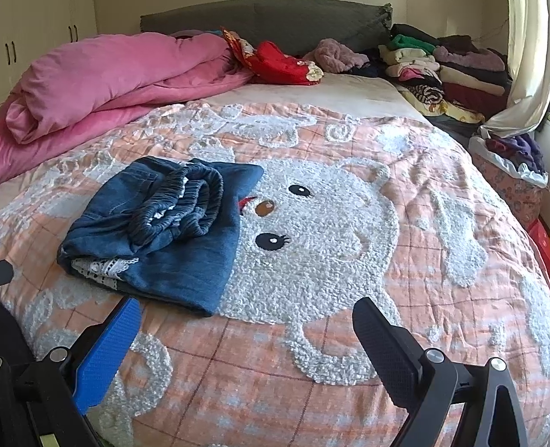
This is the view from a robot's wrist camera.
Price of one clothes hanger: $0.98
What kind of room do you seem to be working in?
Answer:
It looks like a bedroom.
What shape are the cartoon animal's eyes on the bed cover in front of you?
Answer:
They are oval.
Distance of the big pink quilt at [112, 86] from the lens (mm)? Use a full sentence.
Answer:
Along the camera's viewing axis, the big pink quilt at [112, 86] is 505 millimetres out.
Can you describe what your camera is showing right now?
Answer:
Two black gripper fingers reach over a bed with a patterned pink and white cover, where folded blue denim lies near a rumpled pink quilt and piles of clothes.
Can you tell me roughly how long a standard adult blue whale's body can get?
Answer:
A blue whale can grow to about 30 metres long.
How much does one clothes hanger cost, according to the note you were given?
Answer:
$0.98
